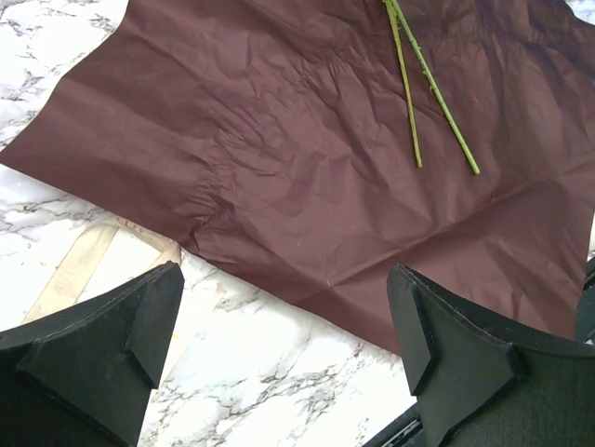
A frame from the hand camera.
Q: Give the depth of the point at (x=447, y=310) relative to the camera. Give it in mm.
A: Looks like 95 mm.
Q: Which of the point at (x=406, y=24) and the point at (x=243, y=269) is at the greater distance from the camera?
A: My answer is the point at (x=406, y=24).
Q: Are the camera and the point at (x=331, y=93) separated by more than 700 mm? True or false?
A: False
Q: How far is the point at (x=364, y=255) from where the picture was taken, in mm?
A: 361 mm, roughly.
Q: Would you say the point at (x=164, y=114) lies more than 800 mm from where the camera is? True or false?
A: False
Q: What's the depth of the point at (x=338, y=182) in this frame, in mm?
A: 366 mm from the camera.
Q: how far is the point at (x=338, y=182) from the point at (x=331, y=93) in real life
Give it in mm.
A: 95 mm
